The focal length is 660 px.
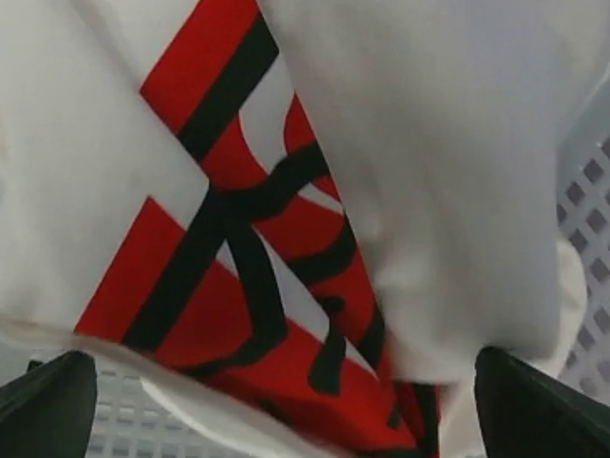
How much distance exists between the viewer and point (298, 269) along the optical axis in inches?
5.24

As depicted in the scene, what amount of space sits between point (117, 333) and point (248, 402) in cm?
3.0

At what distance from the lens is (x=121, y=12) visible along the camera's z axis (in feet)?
0.407

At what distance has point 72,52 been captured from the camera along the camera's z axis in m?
0.121

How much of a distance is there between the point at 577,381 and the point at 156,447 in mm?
174

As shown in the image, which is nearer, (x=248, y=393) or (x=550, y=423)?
(x=550, y=423)

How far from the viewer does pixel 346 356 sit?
13.4 centimetres

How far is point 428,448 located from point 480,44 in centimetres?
8.8

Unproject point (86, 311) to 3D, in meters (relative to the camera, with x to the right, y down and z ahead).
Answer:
(-0.042, 0.016, 0.125)

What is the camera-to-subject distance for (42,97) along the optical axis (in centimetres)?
12.2

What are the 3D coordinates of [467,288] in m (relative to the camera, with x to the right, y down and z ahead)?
(0.034, 0.013, 0.139)

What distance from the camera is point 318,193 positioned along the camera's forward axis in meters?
0.134

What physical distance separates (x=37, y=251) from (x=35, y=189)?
0.038 feet

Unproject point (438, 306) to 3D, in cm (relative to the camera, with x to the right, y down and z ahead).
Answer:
(2.9, 1.7, 14.2)

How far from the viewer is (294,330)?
0.421 feet

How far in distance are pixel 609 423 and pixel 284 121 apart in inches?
3.06

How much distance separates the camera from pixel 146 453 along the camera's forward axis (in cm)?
27.9

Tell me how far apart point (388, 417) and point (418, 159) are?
2.15 inches

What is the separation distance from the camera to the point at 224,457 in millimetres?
284

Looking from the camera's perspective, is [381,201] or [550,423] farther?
[381,201]
